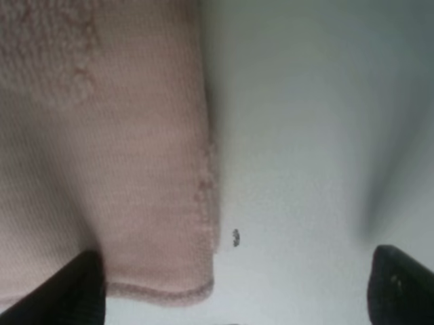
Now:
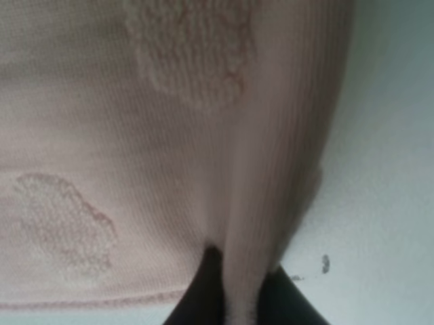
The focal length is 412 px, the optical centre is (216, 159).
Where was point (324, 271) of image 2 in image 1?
[235, 244]
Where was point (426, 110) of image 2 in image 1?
[313, 93]
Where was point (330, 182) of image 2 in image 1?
[234, 160]
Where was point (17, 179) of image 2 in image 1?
out of view
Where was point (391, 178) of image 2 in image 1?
[287, 156]
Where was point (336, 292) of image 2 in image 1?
[246, 263]
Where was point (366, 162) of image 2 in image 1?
[265, 141]
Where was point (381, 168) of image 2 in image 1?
[278, 146]
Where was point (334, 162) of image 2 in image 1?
[237, 141]
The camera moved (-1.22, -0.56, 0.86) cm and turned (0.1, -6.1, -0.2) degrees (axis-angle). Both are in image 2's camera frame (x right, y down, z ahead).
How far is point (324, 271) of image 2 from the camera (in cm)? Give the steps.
Match in image 1: (235, 244)
Lens distortion: small
Without the rotation = (235, 244) rotated by (-0.1, 6.1, 0.2) degrees = (279, 246)
Disparity in x = 279 − 324 = -45 px
Pixels from centre = 279 − 216 = 63 px
Depth = (focal length × move right − pixels from centre × move ahead) ÷ disparity = (412 × (-1.22) − 63 × 0.86) ÷ (-45) = (-502.64 − 54.18) ÷ (-45) = -556.82 ÷ (-45) = 12.4 cm
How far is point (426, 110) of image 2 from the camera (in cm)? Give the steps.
Match in image 1: (313, 93)
Lens distortion: small
Without the rotation = (313, 93) rotated by (-0.1, 6.1, 0.2) degrees = (361, 92)
Disparity in x = 361 − 426 = -65 px
Pixels from centre = 361 − 216 = 145 px
Depth = (focal length × move right − pixels from centre × move ahead) ÷ disparity = (412 × (-1.22) − 145 × 0.86) ÷ (-65) = (-502.64 − 124.7) ÷ (-65) = -627.34 ÷ (-65) = 9.7 cm
